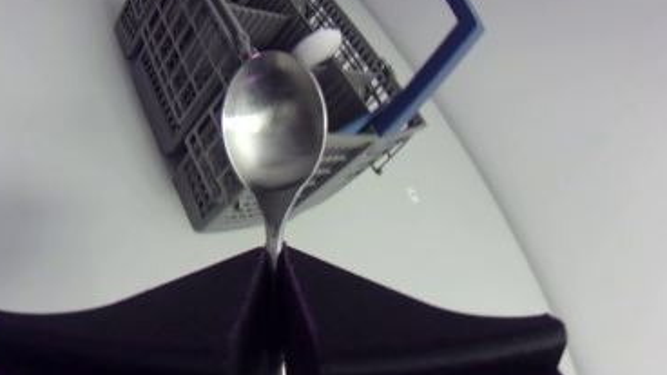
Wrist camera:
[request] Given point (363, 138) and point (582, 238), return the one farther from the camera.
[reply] Point (582, 238).
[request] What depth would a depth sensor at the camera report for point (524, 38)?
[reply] 63.2 cm.
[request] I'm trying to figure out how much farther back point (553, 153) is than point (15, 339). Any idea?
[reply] 59.0 cm.
